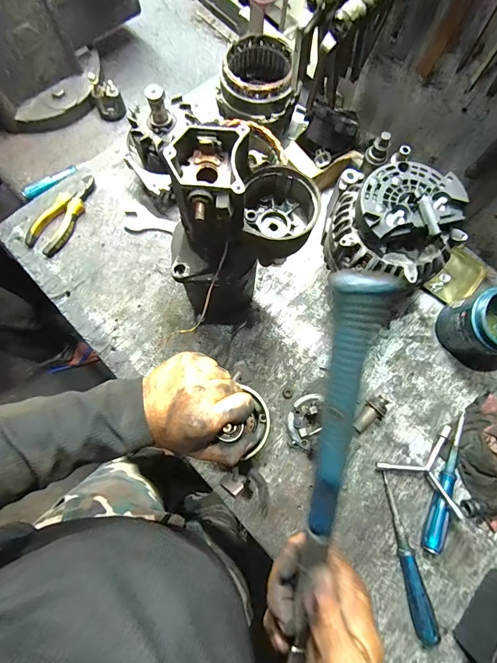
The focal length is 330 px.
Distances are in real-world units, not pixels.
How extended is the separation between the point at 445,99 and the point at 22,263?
26.67 inches

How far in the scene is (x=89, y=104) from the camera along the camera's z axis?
640mm

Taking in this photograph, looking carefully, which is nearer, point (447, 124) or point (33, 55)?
point (447, 124)

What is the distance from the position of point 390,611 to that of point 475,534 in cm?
15.9

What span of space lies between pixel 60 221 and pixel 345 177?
1.511 feet

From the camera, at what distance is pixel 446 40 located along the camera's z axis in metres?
0.382

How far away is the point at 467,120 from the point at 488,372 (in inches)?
14.55

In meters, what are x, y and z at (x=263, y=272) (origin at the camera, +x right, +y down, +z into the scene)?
(0.025, -0.100, 0.553)

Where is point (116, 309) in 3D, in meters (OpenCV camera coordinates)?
(-0.213, -0.035, 0.531)

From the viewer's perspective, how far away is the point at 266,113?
0.528 metres

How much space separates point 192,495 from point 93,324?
633 mm

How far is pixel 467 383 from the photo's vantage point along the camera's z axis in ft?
1.691

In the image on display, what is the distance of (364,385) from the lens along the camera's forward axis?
50.9 centimetres

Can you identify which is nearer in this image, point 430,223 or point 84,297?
point 430,223

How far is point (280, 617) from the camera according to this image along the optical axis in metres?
0.254

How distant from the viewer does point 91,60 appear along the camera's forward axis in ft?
2.142

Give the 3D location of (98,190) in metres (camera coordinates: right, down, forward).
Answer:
(-0.266, -0.251, 0.584)

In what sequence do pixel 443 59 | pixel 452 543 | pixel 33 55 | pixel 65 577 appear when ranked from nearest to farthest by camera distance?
pixel 65 577 → pixel 443 59 → pixel 452 543 → pixel 33 55

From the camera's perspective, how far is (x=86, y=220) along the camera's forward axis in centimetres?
56.5

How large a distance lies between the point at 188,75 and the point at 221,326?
0.587m

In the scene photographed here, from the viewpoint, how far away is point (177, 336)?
1.727ft

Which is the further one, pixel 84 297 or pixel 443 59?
pixel 84 297

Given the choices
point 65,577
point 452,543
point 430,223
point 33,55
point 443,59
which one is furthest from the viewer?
point 33,55
